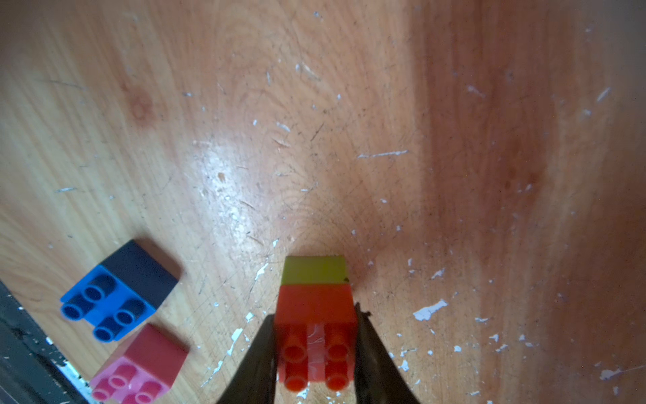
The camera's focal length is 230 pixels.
The camera sees the red brick at x=315, y=307 at a depth of 8.7 cm.
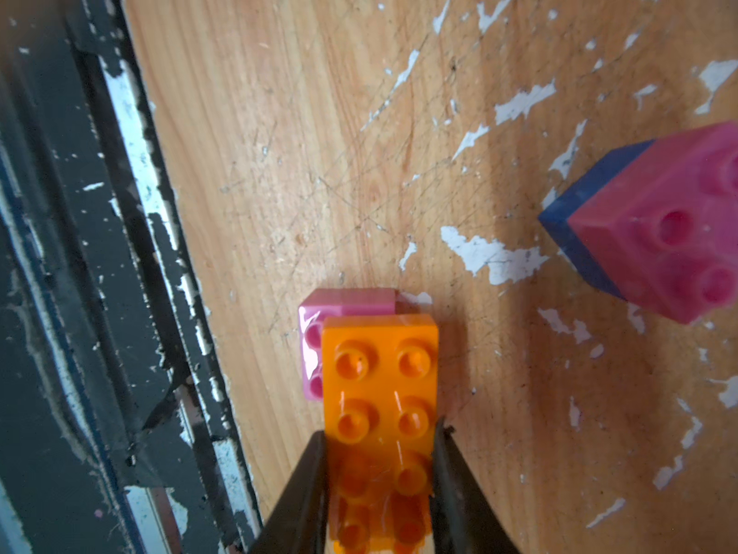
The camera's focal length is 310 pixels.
The camera sees the long orange studded brick at x=381, y=364 at a depth of 8.4 cm.
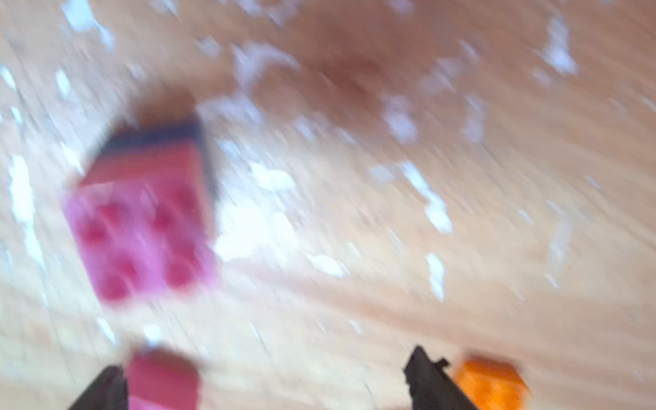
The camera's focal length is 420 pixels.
The camera sees the spot at x=443, y=407 at a depth of 8.8 cm.
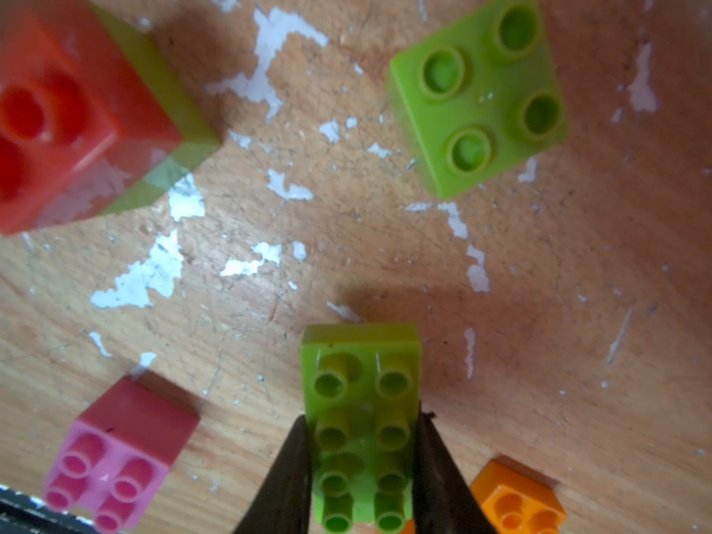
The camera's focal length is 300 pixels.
The camera sees the orange brick at x=518, y=499 at a depth of 11.2 cm.
